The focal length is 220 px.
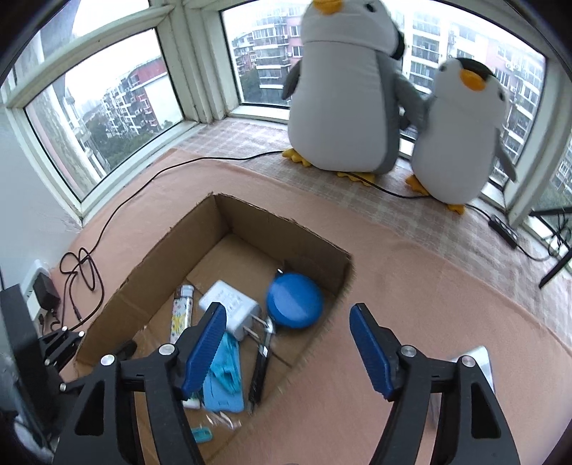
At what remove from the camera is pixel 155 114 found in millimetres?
411

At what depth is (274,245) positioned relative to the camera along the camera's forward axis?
22.0cm

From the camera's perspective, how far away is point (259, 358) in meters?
0.168

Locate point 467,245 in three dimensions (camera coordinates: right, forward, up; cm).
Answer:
(24.1, 22.4, 0.3)

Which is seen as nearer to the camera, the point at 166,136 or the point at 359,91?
the point at 359,91

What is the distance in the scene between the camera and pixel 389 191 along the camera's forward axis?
27.6 centimetres

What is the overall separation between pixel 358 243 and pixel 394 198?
10.2 centimetres

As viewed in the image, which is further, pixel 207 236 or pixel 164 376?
pixel 207 236

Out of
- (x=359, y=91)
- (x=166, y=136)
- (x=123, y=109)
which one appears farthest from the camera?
(x=166, y=136)

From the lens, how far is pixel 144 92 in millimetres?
351

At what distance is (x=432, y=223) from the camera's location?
25.0cm

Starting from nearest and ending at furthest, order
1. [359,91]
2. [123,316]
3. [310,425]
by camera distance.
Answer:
[310,425], [123,316], [359,91]

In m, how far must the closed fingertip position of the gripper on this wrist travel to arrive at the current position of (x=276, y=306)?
0.053

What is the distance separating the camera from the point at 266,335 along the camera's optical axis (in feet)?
0.589

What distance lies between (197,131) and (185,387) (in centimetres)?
58.6

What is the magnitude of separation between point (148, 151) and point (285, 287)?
1.601 feet

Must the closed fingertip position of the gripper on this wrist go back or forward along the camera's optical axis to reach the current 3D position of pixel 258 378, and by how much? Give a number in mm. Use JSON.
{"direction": "forward", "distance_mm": 29}

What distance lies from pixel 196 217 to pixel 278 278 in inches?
4.25

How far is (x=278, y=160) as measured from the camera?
0.354m

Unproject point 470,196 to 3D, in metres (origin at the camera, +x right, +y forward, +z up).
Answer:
(0.255, 0.222, 0.071)

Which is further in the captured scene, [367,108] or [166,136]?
[166,136]

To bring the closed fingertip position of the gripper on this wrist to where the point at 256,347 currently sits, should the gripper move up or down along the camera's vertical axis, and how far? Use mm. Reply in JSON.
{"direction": "down", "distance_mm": 53}

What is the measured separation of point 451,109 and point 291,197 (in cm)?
24.4

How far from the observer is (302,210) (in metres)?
0.280

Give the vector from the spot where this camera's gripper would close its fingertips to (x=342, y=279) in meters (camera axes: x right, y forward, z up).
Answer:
(0.046, 0.055, 0.009)

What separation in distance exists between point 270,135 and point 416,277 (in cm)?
37.7

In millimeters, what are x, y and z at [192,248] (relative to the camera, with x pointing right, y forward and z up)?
(-105, 229, 0)
